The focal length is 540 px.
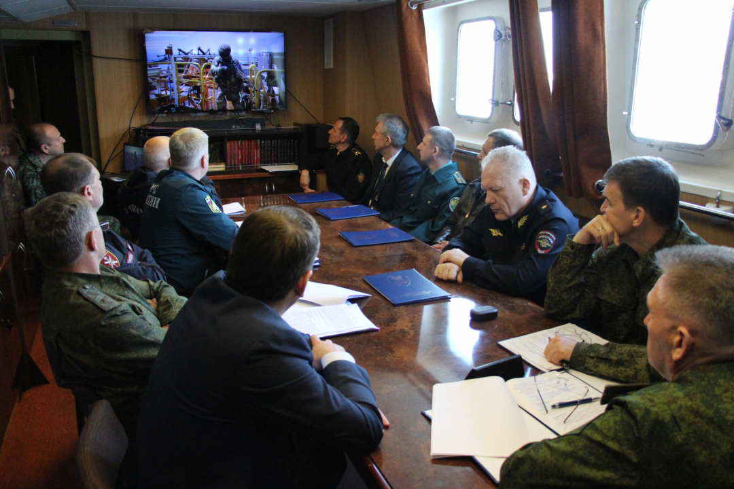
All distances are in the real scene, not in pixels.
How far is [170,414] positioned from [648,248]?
1591 millimetres

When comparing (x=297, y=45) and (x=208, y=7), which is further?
(x=297, y=45)

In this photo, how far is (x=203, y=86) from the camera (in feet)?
18.0

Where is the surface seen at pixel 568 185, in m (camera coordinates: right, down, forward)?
(1.12, -0.33, 3.02)

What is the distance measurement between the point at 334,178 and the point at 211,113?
158cm

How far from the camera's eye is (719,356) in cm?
104

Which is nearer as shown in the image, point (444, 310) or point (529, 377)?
point (529, 377)

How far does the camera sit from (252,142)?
18.7ft

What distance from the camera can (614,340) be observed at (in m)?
1.96

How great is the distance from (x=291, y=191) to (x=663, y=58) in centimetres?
376

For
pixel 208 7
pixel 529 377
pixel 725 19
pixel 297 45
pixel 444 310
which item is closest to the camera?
pixel 529 377

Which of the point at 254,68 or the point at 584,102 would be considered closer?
the point at 584,102

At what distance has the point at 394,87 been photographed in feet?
16.8

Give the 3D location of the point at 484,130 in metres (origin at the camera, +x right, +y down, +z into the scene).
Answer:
(0.96, -0.94, 4.47)

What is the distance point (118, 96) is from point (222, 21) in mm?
1287

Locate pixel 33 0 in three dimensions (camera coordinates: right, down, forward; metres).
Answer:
(-2.11, -1.55, 3.44)

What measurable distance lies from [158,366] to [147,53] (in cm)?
474

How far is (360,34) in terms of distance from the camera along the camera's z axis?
5406 mm

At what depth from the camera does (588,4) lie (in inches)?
107

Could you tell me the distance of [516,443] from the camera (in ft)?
4.19

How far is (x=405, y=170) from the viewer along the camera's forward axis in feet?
14.2

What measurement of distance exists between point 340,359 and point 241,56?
4.77m

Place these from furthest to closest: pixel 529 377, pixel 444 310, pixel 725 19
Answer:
pixel 725 19
pixel 444 310
pixel 529 377
